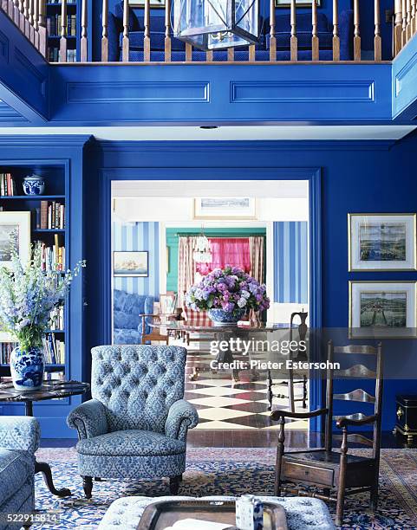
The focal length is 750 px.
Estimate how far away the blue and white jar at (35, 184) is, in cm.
717.2
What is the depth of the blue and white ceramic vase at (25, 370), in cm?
502.3
